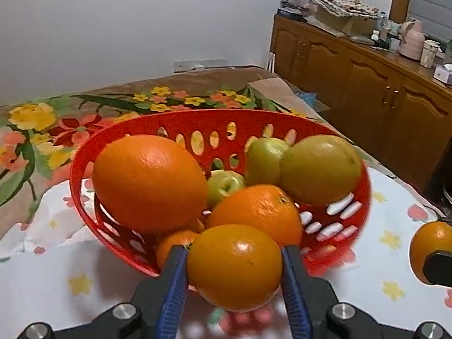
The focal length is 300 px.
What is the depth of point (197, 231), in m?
0.237
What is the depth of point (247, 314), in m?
0.238
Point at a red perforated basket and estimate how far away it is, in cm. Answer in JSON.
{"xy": [221, 136], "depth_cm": 34.3}
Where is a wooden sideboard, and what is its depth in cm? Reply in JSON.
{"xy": [385, 102], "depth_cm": 140.5}
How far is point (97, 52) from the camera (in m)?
1.681
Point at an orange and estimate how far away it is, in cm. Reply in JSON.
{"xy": [150, 184], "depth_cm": 20.4}
